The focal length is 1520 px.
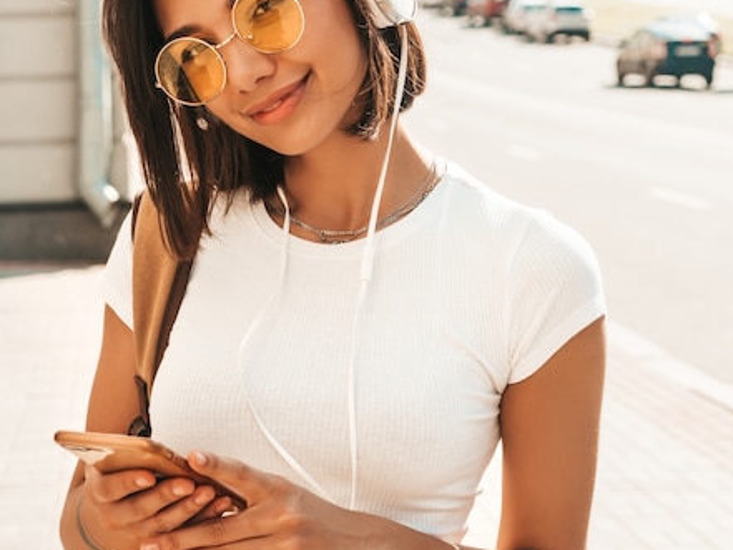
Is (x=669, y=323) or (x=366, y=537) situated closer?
(x=366, y=537)

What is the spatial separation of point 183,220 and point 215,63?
0.90ft

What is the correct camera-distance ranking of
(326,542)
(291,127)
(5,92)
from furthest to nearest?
1. (5,92)
2. (291,127)
3. (326,542)

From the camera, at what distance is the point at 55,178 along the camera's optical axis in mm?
11811

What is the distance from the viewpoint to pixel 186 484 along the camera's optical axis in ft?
5.69

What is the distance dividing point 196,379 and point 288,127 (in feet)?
1.23

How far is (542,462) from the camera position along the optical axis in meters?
1.99

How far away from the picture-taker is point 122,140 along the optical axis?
11.6 meters

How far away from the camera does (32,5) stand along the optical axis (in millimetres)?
11656

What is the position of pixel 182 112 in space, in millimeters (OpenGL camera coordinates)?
(-276, 244, -2266)

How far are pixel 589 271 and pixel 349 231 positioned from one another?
0.37m

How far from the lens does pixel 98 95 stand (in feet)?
37.5

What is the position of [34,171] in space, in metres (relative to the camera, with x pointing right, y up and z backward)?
(-2.59, 0.80, -11.80)

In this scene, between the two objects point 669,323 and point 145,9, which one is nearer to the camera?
point 145,9

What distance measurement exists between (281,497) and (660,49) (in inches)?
1291

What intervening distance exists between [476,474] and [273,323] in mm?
353

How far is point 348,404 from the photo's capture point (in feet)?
6.66

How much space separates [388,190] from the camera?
7.15ft

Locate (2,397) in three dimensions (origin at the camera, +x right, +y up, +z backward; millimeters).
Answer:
(-1805, -610, -7516)

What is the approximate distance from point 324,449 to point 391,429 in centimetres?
10

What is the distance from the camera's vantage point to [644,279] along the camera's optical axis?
1162 cm

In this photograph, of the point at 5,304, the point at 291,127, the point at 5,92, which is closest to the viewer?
the point at 291,127

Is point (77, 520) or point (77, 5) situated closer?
point (77, 520)
